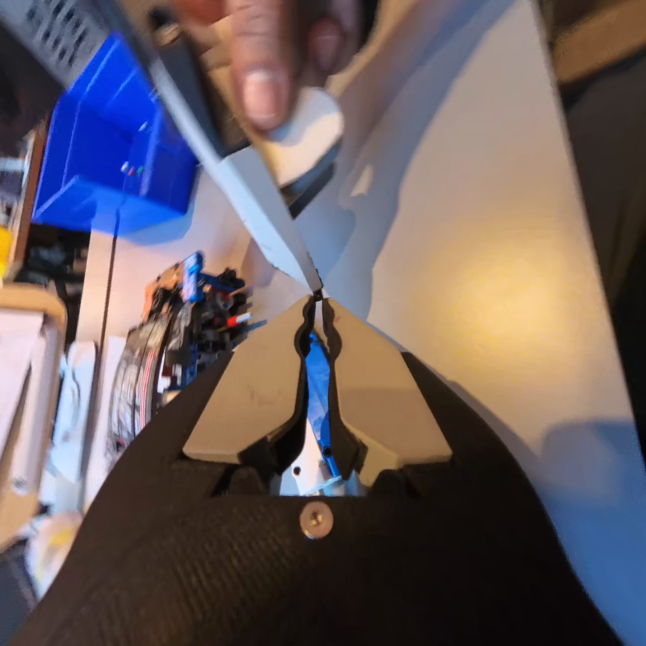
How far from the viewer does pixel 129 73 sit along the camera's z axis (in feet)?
1.225

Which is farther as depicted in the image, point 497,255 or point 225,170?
point 497,255

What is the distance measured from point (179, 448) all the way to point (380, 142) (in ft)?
0.651

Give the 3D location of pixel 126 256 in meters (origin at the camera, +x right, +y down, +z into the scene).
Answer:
(-0.316, -0.107, 0.443)

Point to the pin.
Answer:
[318, 293]

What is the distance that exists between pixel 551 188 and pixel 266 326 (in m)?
0.136

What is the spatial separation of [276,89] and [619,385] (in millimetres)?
168

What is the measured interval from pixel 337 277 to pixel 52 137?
0.552 m

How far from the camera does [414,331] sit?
0.149 meters

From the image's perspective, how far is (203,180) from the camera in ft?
1.050

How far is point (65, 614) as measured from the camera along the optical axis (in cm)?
4.1

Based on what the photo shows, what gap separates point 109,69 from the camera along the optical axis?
14.72 inches

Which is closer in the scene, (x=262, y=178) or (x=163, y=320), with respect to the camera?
(x=262, y=178)

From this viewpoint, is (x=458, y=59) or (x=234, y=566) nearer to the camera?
(x=234, y=566)

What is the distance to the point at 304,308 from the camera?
121 mm

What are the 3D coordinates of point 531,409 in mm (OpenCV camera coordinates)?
(86, 36, 116)

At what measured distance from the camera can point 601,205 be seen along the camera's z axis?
0.119 metres

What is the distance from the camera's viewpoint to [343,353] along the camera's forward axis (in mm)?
95

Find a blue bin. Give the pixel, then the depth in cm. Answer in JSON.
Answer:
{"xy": [114, 145], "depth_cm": 47.9}
